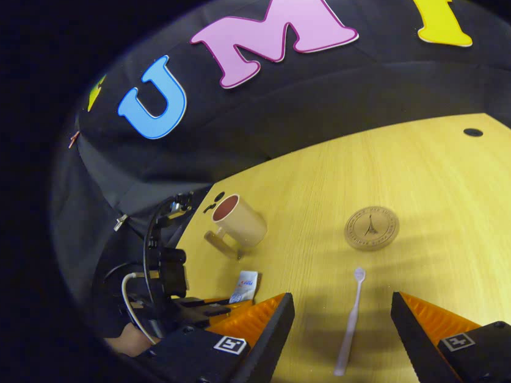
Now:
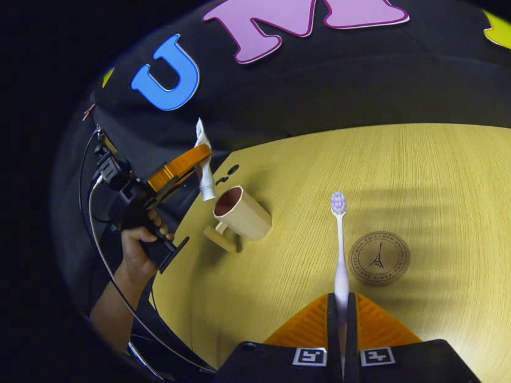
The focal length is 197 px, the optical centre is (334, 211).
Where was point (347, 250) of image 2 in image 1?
[342, 229]
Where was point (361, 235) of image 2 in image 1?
[352, 213]
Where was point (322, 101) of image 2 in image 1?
[295, 120]
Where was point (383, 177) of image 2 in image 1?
[358, 171]
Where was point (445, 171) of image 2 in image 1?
[409, 156]
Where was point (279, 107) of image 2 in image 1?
[257, 130]
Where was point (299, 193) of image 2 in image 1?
[287, 198]
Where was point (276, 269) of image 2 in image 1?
[279, 263]
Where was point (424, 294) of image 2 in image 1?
[423, 253]
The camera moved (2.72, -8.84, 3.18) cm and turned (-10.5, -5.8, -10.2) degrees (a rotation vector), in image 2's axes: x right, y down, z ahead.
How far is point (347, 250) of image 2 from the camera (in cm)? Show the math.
In image 1: (342, 229)
Lens distortion: too large to triangulate
Depth by eye ≈ 30.0 cm
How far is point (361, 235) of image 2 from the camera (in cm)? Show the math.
In image 1: (352, 213)
Lens distortion: small
With the camera's turn undone = (352, 213) rotated by (10.5, 5.8, 10.2) degrees = (375, 182)
Shift in y = 182 - 235 = -53 px
Pixels from centre = 182 - 211 = -29 px
Depth = (focal length * move down - pixels from centre * move ahead) / shift = (197 * (-8.84) - (-29) * 3.18) / (-53) = (-1741.48 - (-92.22)) / (-53) = -1649.26 / (-53) = 31.1 cm
